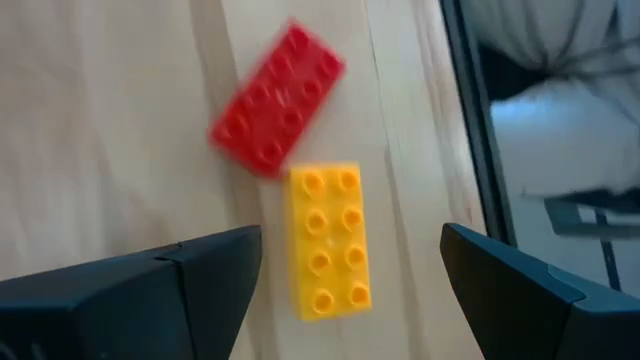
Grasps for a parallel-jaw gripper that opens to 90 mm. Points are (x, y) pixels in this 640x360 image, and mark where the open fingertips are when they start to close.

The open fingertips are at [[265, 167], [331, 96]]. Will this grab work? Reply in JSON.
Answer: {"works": false, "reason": "too_narrow"}

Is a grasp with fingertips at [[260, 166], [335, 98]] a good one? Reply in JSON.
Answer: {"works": false, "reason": "too_narrow"}

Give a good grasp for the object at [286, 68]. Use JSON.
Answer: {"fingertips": [[188, 138], [368, 220]]}

